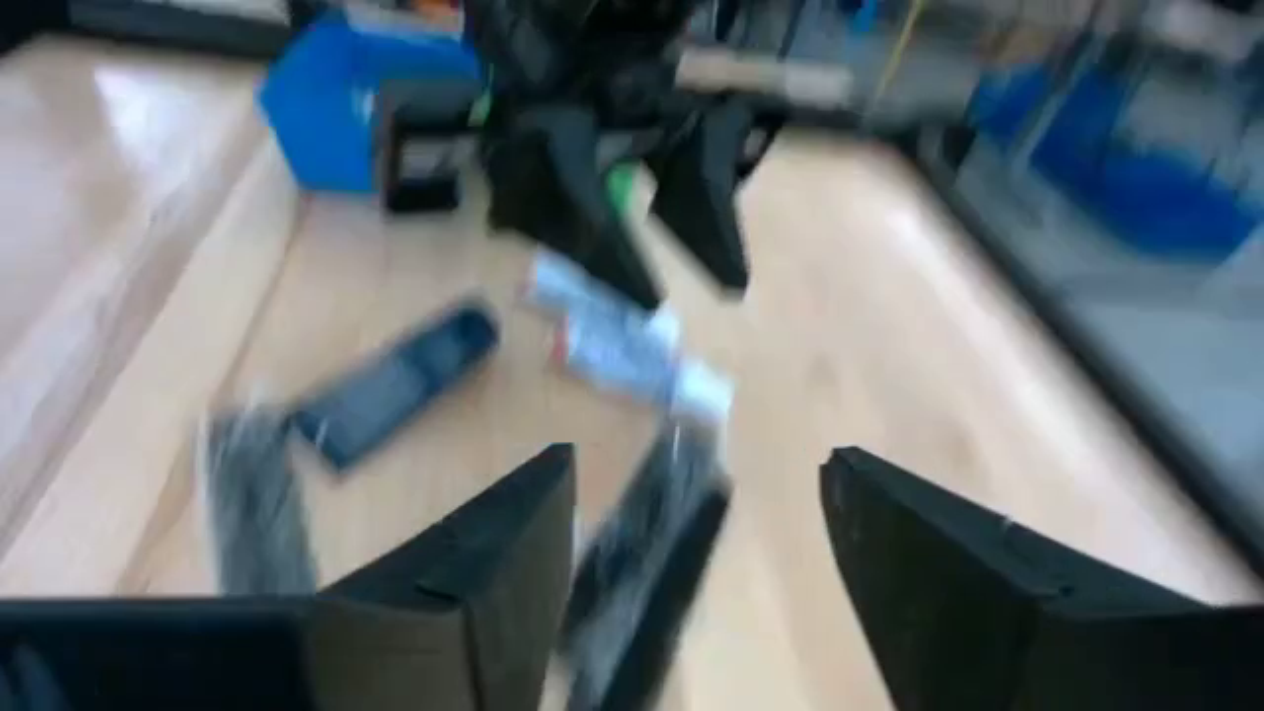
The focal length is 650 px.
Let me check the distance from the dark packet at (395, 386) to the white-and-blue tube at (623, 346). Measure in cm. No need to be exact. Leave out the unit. 11
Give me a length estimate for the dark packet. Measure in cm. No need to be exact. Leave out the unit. 10
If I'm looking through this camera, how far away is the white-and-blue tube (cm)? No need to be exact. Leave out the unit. 34
